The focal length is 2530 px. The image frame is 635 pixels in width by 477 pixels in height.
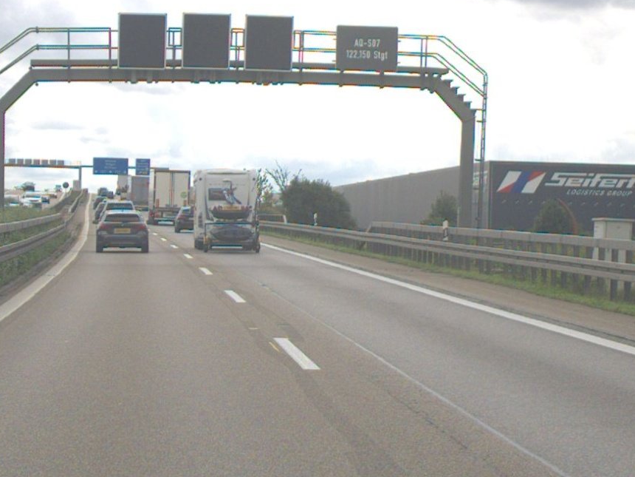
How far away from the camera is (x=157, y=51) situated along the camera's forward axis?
72829 millimetres

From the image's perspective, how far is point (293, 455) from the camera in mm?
16198

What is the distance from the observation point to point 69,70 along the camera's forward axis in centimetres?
7312

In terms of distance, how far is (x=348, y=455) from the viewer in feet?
53.2

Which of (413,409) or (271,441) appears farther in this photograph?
(413,409)

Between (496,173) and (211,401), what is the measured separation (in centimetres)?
5429

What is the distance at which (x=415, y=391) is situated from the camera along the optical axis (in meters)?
22.0

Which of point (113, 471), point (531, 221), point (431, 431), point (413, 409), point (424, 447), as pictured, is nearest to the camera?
point (113, 471)

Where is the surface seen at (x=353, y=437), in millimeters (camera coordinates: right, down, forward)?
(248, 1366, 17580)

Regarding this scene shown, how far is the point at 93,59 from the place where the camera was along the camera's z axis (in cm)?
7293

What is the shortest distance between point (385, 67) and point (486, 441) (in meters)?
56.4

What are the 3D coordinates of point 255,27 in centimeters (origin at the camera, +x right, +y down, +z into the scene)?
(-179, -601, 7262)

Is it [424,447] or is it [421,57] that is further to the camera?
[421,57]

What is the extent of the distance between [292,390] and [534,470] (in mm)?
6684

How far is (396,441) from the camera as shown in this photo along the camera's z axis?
17.3 metres

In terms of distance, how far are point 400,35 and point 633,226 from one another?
19.9 meters

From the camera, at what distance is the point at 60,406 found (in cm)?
1988

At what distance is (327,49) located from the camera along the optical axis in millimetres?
73461

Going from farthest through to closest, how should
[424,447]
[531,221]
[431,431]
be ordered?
[531,221] → [431,431] → [424,447]

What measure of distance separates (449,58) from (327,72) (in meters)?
3.69

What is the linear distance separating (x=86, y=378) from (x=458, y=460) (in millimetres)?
7892

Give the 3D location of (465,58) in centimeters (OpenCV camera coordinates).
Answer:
(427, -514, 7325)

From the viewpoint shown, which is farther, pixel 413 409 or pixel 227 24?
pixel 227 24
